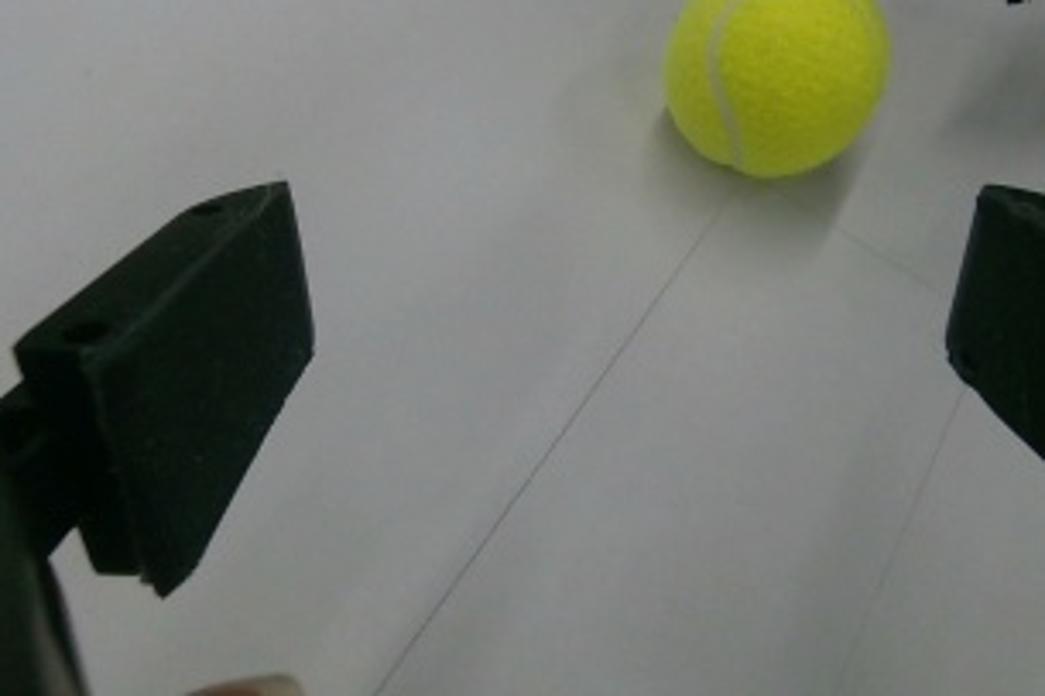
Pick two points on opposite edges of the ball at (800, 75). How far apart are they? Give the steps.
True size ≈ 6.2 cm
Edge pixels: (678, 14), (871, 111)
Size in the image = √((871 - 678)² + (111 - 14)²) = 216 px
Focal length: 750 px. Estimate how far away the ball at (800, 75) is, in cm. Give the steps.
Depth = focal length × true size / size in the image = 750 × 6.2 / 216 = 21.5 cm
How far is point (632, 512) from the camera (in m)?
0.20
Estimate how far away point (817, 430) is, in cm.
21.4
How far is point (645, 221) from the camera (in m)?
0.24
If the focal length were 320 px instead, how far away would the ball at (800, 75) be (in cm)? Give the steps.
Depth = focal length × true size / size in the image = 320 × 6.2 / 216 = 9.2 cm
